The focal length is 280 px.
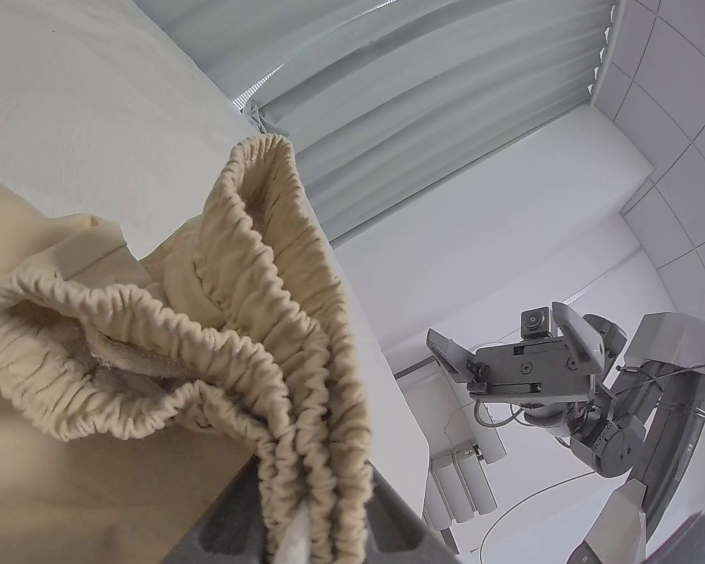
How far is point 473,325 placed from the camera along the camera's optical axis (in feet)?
7.603

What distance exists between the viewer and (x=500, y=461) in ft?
6.332

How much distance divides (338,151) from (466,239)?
1.170 meters

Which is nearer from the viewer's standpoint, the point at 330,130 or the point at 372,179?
the point at 330,130

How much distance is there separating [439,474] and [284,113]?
2.523 meters

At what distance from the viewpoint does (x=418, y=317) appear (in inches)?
85.77

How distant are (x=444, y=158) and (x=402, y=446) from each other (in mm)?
1829

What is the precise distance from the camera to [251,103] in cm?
104.1

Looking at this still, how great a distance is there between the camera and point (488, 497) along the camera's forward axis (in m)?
1.804

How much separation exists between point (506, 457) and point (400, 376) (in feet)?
3.637

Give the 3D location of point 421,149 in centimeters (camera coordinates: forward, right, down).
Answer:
(170.6, 44.8, -82.5)

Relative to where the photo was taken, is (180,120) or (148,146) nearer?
(148,146)

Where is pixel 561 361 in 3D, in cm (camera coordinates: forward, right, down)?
(20.4, 17.4, 6.1)

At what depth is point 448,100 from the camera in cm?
143.9

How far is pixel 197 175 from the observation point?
33.8cm

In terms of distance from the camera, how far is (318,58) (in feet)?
3.241

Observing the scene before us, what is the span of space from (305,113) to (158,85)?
0.937 m

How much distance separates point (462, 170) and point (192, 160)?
84.99 inches

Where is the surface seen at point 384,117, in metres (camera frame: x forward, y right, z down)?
(1.402, 0.192, -0.863)

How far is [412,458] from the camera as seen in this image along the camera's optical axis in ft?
2.085

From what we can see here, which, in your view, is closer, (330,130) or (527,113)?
(330,130)

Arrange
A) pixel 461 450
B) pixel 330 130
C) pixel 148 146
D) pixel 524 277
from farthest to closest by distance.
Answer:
1. pixel 524 277
2. pixel 461 450
3. pixel 330 130
4. pixel 148 146

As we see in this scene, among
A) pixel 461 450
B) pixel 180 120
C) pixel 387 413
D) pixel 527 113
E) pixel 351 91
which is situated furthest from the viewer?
pixel 461 450
